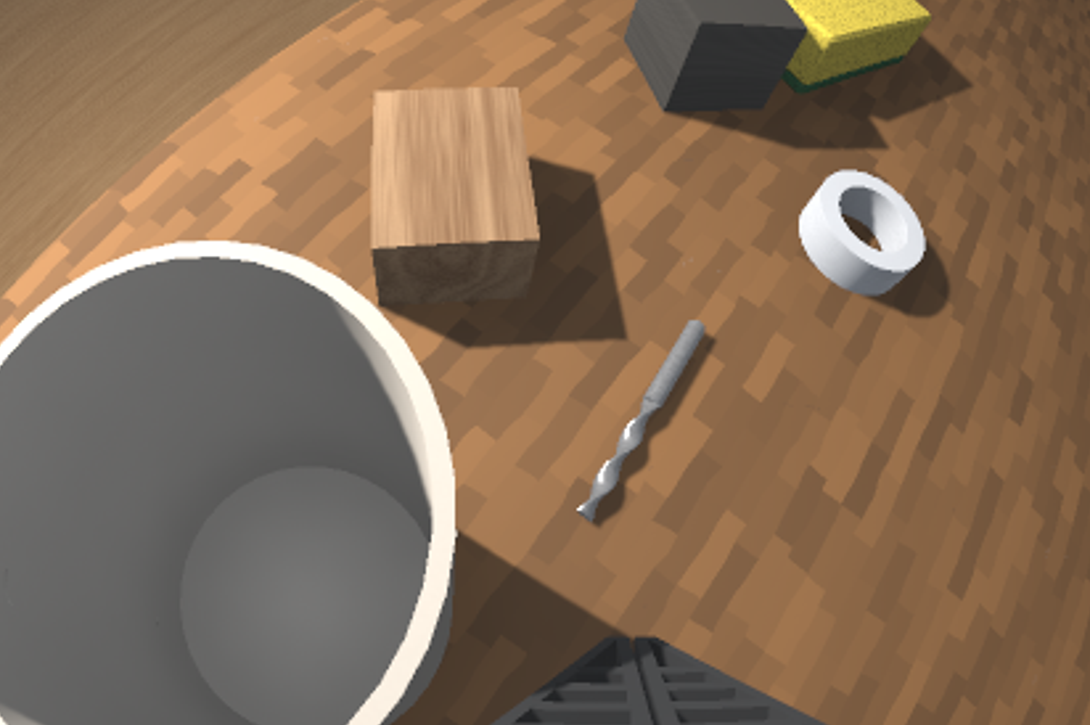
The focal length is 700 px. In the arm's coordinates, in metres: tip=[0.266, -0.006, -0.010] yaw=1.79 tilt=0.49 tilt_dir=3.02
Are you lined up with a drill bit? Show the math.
Drill bit: at (646, 408)
Going straight down, the gripper lands at: (567, 669)
Error right in the image ≈ 0.023 m
Error up in the image ≈ 0.079 m
Image right, in the arm's axes = (cos(yaw), sin(yaw)) = (cos(1.79), sin(1.79)) = (-0.217, 0.976)
Image up, in the arm's axes = (-sin(yaw), cos(yaw)) = (-0.976, -0.217)
Move = error right × image right + error up × image up = 0.023 × (-0.217, 0.976) + 0.079 × (-0.976, -0.217) = (-0.082, 0.005) m
Target = tip + move = (0.266, -0.006) + (-0.082, 0.005) = (0.184, -0.001) m
Length of the move = √((-0.082)² + 0.005²) = 0.082 m
Lined up (within 0.02 m)? 0.082 ≥ 0.02, so no
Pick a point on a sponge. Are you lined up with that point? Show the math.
Sponge: at (842, 17)
Going straight down, the gripper lands at: (567, 669)
Error right in the image ≈ 0.115 m
Error up in the image ≈ 0.273 m
Image right, in the arm's axes = (cos(yaw), sin(yaw)) = (cos(1.79), sin(1.79)) = (-0.217, 0.976)
Image up, in the arm's axes = (-sin(yaw), cos(yaw)) = (-0.976, -0.217)
Move = error right × image right + error up × image up = 0.115 × (-0.217, 0.976) + 0.273 × (-0.976, -0.217) = (-0.291, 0.053) m
Target = tip + move = (0.266, -0.006) + (-0.291, 0.053) = (-0.025, 0.047) m
Length of the move = √((-0.291)² + 0.053²) = 0.296 m
Lined up (within 0.02 m)? 0.296 ≥ 0.02, so no
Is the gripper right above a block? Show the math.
Block: at (451, 197)
Going straight down, the gripper lands at: (567, 669)
Error right in the image ≈ -0.043 m
Error up in the image ≈ 0.129 m
Image right, in the arm's axes = (cos(yaw), sin(yaw)) = (cos(1.79), sin(1.79)) = (-0.217, 0.976)
Image up, in the arm's axes = (-sin(yaw), cos(yaw)) = (-0.976, -0.217)
Move = error right × image right + error up × image up = -0.043 × (-0.217, 0.976) + 0.129 × (-0.976, -0.217) = (-0.117, -0.070) m
Target = tip + move = (0.266, -0.006) + (-0.117, -0.070) = (0.149, -0.076) m
Length of the move = √((-0.117)² + (-0.070)²) = 0.136 m
Lined up (within 0.02 m)? 0.136 ≥ 0.02, so no
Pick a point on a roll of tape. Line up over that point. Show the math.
Roll of tape: at (874, 213)
Going straight down, the gripper lands at: (567, 669)
Error right in the image ≈ 0.123 m
Error up in the image ≈ 0.175 m
Image right, in the arm's axes = (cos(yaw), sin(yaw)) = (cos(1.79), sin(1.79)) = (-0.217, 0.976)
Image up, in the arm's axes = (-sin(yaw), cos(yaw)) = (-0.976, -0.217)
Move = error right × image right + error up × image up = 0.123 × (-0.217, 0.976) + 0.175 × (-0.976, -0.217) = (-0.197, 0.082) m
Target = tip + move = (0.266, -0.006) + (-0.197, 0.082) = (0.069, 0.076) m
Length of the move = √((-0.197)² + 0.082²) = 0.213 m
Lined up already (within 0.02 m)? 0.213 ≥ 0.02, so no
